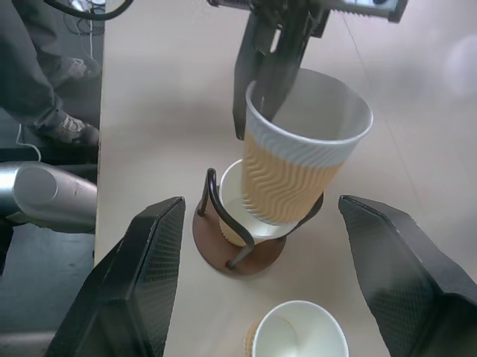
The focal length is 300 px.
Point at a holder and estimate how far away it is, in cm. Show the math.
Position in the image: (229, 258)
Endpoints: (198, 204), (265, 267)
Apparent size = √((265 - 198)² + (267 - 204)²) = 92 px
True size ≈ 9.5 cm
Depth = focal length × true size / apparent size = 300 × 9.5 / 92 = 31.0 cm
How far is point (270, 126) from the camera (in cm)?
14.0
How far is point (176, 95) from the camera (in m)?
0.375
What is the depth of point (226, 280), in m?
0.295
